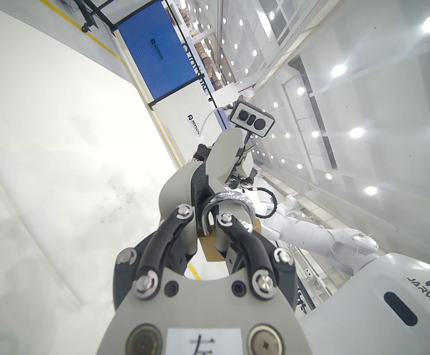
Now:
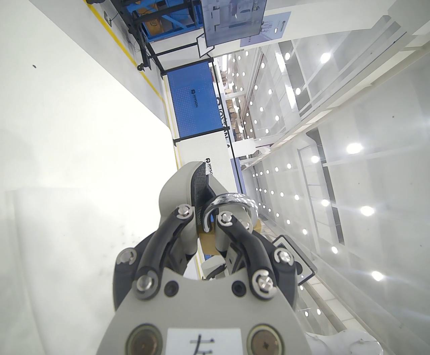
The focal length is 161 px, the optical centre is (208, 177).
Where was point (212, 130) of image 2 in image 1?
[186, 82]
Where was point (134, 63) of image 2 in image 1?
[76, 25]
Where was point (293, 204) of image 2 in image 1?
[285, 142]
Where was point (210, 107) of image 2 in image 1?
[177, 57]
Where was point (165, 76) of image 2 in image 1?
[116, 32]
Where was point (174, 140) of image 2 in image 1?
[149, 104]
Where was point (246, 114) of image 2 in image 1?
[221, 56]
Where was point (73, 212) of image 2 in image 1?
[51, 171]
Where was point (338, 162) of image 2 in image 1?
[324, 89]
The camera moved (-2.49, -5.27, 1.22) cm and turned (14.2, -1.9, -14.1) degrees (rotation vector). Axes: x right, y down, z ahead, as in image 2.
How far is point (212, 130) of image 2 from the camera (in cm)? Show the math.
Same point in image 1: (186, 82)
Lens distortion: small
Corrected for the turn = (186, 82) rotated by (-14.2, 1.9, 14.1) degrees = (210, 128)
Disparity in x = 210 - 212 = -2 px, too small to triangulate
Depth ≈ 323.8 cm
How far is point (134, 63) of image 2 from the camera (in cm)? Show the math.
Same point in image 1: (76, 25)
Lens distortion: too large to triangulate
Depth ≈ 204.9 cm
